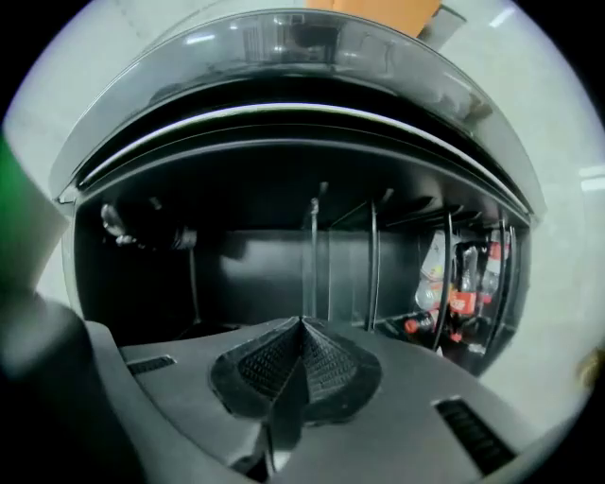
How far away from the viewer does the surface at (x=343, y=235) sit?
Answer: Approximately 37.5 centimetres.
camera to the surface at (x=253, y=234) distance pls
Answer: About 36.3 centimetres.
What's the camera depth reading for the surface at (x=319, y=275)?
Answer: It's about 37.0 centimetres away.
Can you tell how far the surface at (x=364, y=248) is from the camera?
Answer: 37.6 centimetres, roughly.
